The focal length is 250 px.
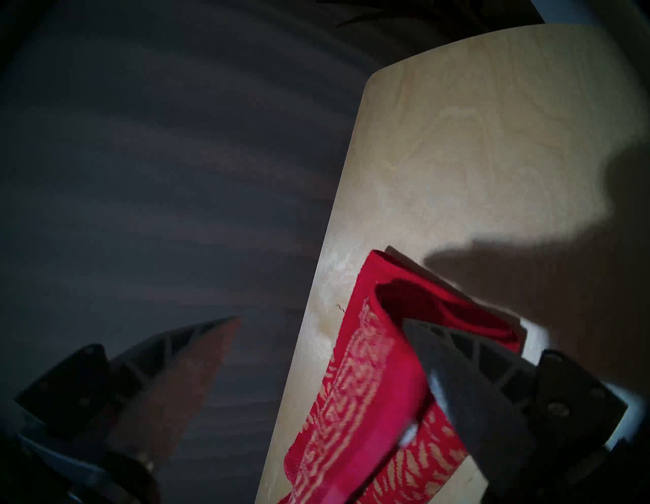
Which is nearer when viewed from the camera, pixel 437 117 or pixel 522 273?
pixel 522 273

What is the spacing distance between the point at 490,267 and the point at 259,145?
72.9 cm

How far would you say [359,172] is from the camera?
284 mm

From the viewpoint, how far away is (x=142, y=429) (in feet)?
0.172

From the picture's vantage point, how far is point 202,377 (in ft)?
0.266

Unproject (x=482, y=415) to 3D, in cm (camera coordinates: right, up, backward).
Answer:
(4.3, -4.4, -5.6)

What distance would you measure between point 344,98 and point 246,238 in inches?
22.71

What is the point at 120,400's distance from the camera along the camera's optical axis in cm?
5.0

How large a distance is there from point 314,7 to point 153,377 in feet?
3.226

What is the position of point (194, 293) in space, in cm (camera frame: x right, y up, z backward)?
(-41.8, -14.4, -78.3)

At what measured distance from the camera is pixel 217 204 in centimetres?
73.2

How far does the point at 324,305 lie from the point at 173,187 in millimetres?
604

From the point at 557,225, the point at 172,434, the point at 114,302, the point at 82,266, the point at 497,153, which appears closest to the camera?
the point at 172,434

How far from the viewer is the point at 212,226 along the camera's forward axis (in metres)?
0.748

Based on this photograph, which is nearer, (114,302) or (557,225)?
(557,225)

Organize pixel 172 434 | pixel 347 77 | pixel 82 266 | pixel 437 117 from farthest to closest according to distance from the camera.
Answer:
pixel 347 77
pixel 82 266
pixel 437 117
pixel 172 434

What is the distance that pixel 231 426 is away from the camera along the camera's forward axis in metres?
0.997

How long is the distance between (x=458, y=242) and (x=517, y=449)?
150mm

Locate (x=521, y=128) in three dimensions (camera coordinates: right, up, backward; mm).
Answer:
(132, 80, -139)

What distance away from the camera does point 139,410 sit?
52 millimetres

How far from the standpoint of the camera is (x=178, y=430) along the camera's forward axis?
67 millimetres

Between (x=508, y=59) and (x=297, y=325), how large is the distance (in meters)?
1.011
